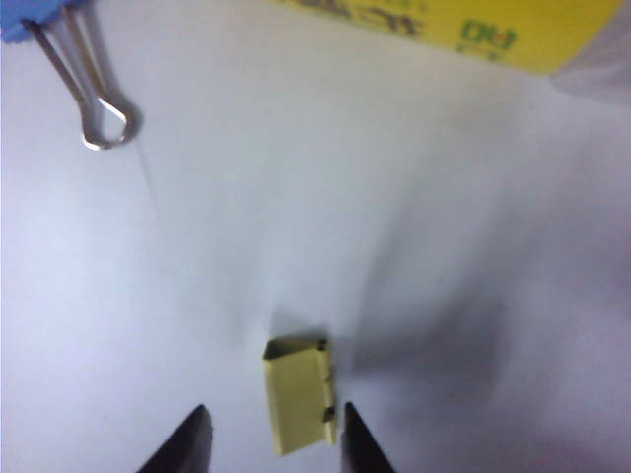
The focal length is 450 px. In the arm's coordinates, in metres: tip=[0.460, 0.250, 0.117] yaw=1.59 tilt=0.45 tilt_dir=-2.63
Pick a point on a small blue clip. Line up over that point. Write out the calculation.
Small blue clip: at (31, 19)
Where the gripper would land: (299, 378)
Gap right in the image ≈ -0.067 m
Gap up in the image ≈ 0.086 m
Image right, in the arm's axes = (cos(yaw), sin(yaw)) = (cos(1.59), sin(1.59)) = (-0.019, 1.000)
Image up, in the arm's axes = (-sin(yaw), cos(yaw)) = (-1.000, -0.019)
Move = gap right * image right + gap up * image up = -0.067 * (-0.019, 1.000) + 0.086 * (-1.000, -0.019) = (-0.085, -0.069) m
Goal = tip + move = (0.460, 0.250) + (-0.085, -0.069) = (0.375, 0.181) m
Length of the move = sqrt((-0.085)^2 + (-0.069)^2) = 0.109 m
Lined up already (within 0.02 m)? 0.109 >= 0.02, so no
